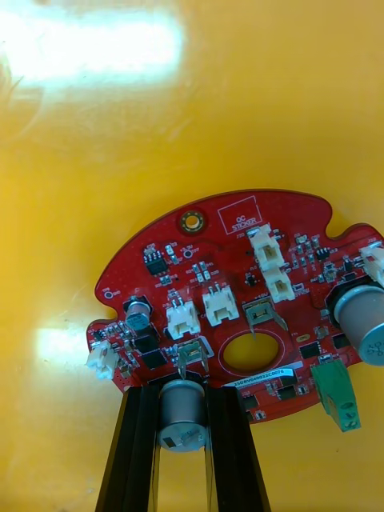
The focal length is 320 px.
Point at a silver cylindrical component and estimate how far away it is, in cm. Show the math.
Location: (182, 411)
Edges: (160, 417), (206, 414)
Span in pixels = √((206 - 160)² + (417 - 414)²) = 46 px
True span ≈ 1.4 cm
Distance from the camera = focal length · true span / span in pixels = 320 · 1.4 / 46 = 9.7 cm
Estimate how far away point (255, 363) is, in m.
0.11
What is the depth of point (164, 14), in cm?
7.5
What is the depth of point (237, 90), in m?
0.08
